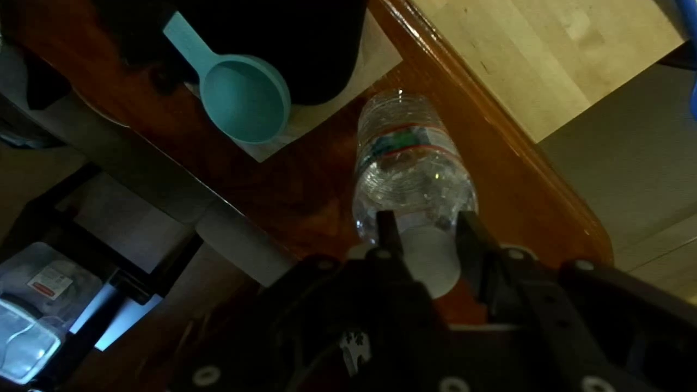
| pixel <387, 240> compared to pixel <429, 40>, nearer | Pixel <387, 240> |
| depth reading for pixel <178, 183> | 45.7 inches |
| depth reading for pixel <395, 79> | 13.0 inches |
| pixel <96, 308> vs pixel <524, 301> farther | Pixel <96, 308> |
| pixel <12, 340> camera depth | 45.5 inches |
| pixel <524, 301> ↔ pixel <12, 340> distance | 59.9 inches |
